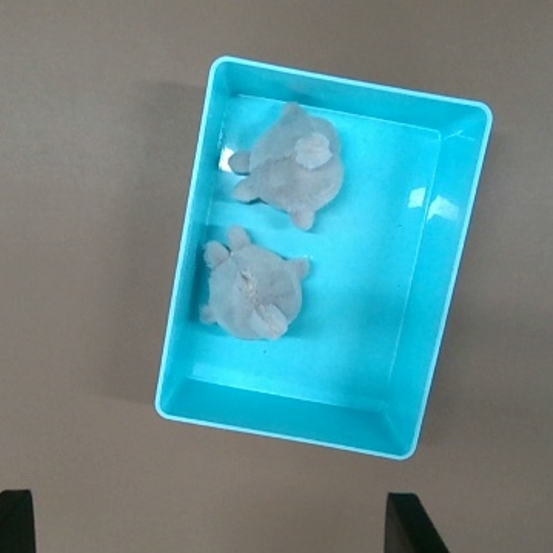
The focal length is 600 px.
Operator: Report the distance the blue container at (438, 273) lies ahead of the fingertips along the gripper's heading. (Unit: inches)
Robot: 15.5
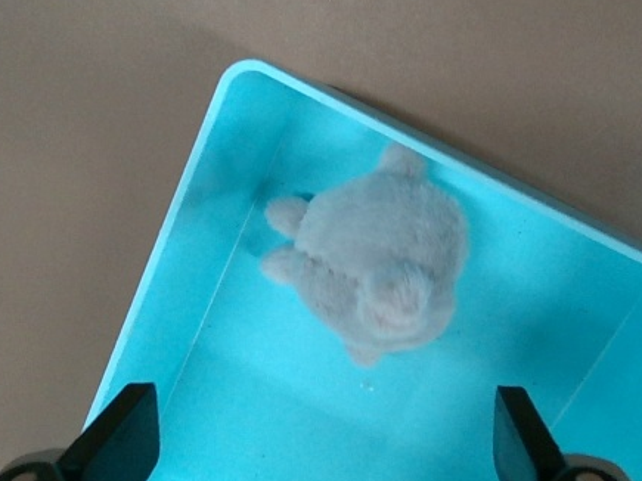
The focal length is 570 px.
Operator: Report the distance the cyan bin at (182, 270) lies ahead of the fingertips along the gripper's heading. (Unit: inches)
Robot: 4.6
